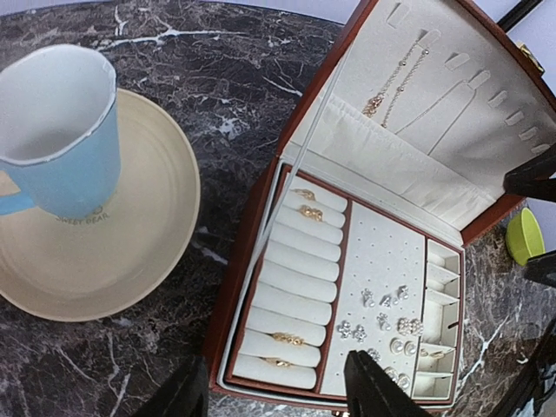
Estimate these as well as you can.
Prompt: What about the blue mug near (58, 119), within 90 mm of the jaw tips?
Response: no

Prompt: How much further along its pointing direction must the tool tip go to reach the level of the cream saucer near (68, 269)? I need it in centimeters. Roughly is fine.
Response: Roughly 9 cm.

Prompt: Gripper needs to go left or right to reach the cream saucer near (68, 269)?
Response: The answer is left.

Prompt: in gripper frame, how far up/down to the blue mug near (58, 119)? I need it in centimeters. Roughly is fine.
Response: You'd move 8 cm up.

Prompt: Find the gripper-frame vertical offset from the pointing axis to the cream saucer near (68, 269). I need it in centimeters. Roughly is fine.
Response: It's 3 cm down.

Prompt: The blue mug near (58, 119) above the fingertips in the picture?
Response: Yes.

